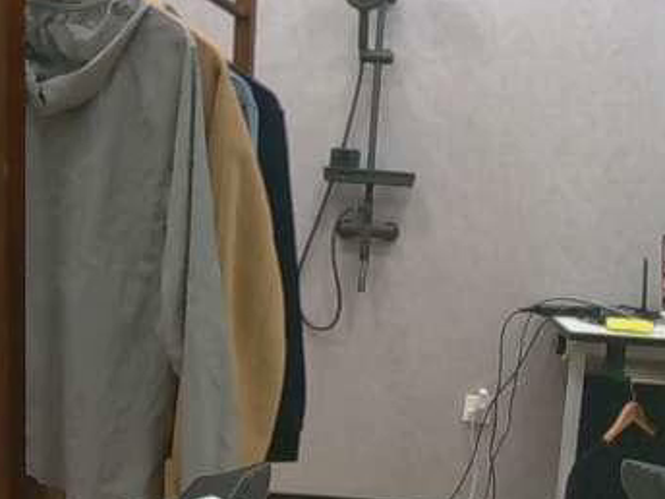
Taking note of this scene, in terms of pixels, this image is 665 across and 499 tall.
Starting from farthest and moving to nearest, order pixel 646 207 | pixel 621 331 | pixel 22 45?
1. pixel 646 207
2. pixel 621 331
3. pixel 22 45

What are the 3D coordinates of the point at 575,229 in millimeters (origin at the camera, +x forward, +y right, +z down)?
(2385, 778, -66)

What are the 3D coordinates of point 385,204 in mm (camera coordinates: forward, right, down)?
(2453, 174, -144)

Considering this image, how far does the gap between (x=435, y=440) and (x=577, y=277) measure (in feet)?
2.31

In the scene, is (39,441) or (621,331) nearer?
(39,441)

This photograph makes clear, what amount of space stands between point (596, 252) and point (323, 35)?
1.10m

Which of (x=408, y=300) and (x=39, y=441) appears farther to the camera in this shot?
(x=408, y=300)

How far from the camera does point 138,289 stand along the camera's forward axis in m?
1.00

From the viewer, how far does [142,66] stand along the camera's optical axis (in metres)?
0.99

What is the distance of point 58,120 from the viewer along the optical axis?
1.01 m

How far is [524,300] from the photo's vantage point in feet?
7.92

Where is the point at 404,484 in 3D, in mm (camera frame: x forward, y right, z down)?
(2487, 242, 785)

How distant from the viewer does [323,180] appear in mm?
2469

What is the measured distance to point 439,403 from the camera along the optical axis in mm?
2461

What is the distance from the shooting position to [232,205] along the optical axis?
3.360 feet

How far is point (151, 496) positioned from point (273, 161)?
0.55m

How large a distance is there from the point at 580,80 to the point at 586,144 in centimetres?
19.9

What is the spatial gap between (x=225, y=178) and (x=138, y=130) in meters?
0.12

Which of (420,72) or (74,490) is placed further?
(420,72)

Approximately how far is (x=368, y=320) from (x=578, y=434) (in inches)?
29.69

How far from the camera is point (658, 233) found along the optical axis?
7.720ft

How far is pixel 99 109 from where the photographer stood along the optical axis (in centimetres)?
99.5

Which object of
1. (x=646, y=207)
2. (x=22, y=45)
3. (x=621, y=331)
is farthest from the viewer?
(x=646, y=207)
